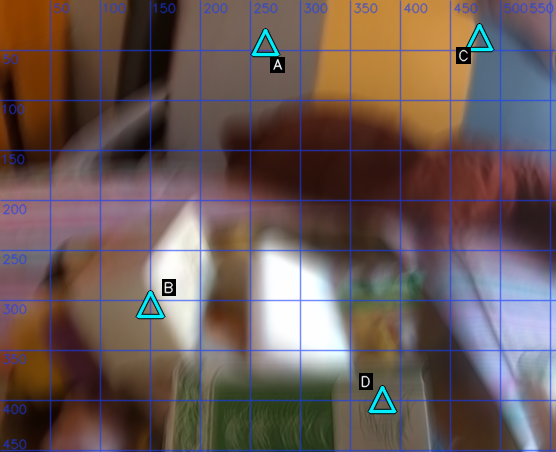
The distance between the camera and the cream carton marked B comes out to 0.162 metres.
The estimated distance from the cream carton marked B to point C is 1.024 metres.
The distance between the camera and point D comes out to 0.084 metres.
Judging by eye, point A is 0.890 metres from the camera.
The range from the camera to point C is 0.814 metres.
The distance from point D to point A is 0.956 metres.
